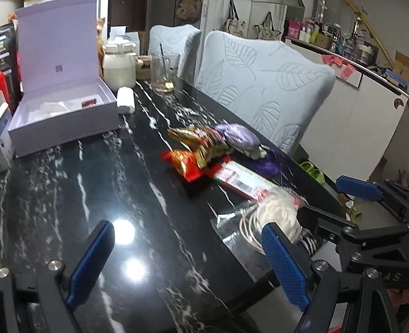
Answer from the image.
Ranking the white jar at pixel column 119, row 70 and the black marble table at pixel column 81, row 194 by distance from the camera, which comes out farther?
the white jar
how far away is the black marble table at pixel column 81, row 194 from the spot at column 162, row 120
Answer in mm.
239 mm
What's the depth of the lilac pouch at pixel column 238, row 136 in this frame? Answer in mm.
304 mm
Checking: how far is the spot at column 156, row 229 from the white roll at pixel column 127, row 100? Answer in mm.
335 mm
The dark purple cloth at pixel column 268, row 164 is how far from the camera? Answer in mm.
337 mm
